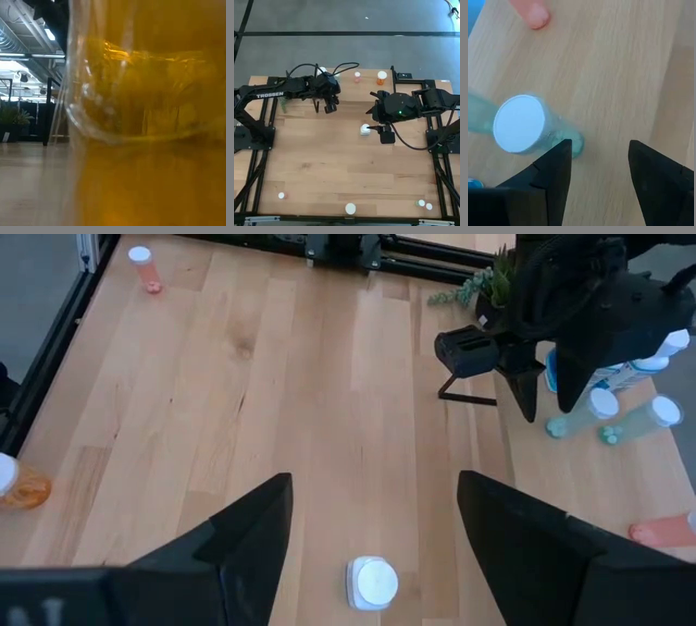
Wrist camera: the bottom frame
Q1. how far ahead along the gripper direction is the white bottle @ (374, 583)
Answer in centimetres. Roughly is fine.
A1. about 16 centimetres

